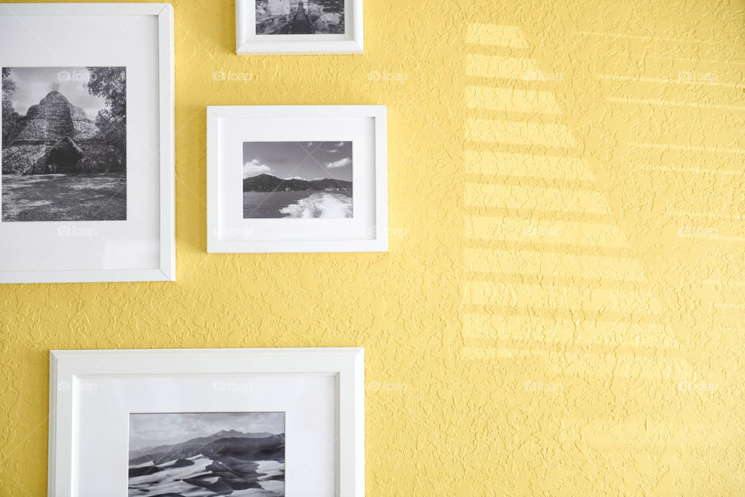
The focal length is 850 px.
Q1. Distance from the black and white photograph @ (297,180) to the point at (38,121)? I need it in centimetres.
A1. 43 cm

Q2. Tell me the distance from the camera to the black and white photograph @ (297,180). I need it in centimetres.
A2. 138 cm

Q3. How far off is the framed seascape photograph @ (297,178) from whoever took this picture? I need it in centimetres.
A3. 138 cm

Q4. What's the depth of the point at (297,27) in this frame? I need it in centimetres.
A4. 139 cm

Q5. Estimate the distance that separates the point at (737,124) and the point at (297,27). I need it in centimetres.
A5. 74 cm

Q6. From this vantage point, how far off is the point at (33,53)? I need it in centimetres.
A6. 138 cm

